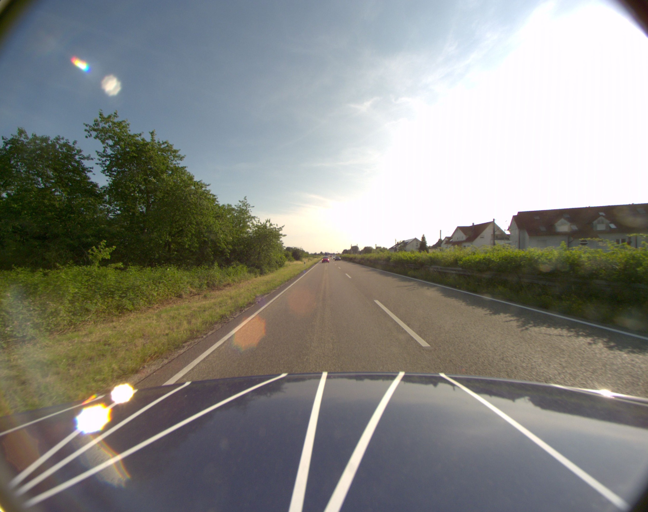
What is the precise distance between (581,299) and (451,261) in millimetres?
6990

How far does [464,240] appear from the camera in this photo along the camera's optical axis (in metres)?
67.9

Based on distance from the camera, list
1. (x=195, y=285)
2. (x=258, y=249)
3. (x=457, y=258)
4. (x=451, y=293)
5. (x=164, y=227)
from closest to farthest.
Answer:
(x=451, y=293) → (x=457, y=258) → (x=195, y=285) → (x=164, y=227) → (x=258, y=249)

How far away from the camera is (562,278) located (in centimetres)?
630

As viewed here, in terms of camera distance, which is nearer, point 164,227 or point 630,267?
point 630,267

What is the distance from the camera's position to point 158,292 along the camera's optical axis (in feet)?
31.8

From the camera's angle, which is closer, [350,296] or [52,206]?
[350,296]

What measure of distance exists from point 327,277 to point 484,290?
10644 millimetres

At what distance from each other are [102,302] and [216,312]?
13.8 ft

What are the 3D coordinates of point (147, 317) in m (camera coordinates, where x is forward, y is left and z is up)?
(7.75, 6.05, -2.02)

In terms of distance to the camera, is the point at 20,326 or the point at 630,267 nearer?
the point at 630,267

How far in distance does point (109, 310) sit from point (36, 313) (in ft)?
6.21

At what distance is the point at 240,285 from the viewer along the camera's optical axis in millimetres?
15273

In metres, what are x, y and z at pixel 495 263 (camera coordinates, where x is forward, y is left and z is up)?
(8.41, -6.29, -0.16)

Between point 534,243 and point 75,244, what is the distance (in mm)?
64652

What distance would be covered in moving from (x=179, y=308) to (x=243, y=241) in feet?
56.8

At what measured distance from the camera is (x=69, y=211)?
14302 mm

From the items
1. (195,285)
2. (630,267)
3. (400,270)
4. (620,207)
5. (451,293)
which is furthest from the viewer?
(620,207)

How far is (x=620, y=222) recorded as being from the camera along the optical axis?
41206mm

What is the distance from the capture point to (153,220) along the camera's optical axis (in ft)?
49.2

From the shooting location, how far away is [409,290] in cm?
1035

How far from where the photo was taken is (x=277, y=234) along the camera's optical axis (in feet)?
74.3

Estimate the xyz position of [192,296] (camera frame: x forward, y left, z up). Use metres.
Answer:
(12.00, 7.00, -2.02)
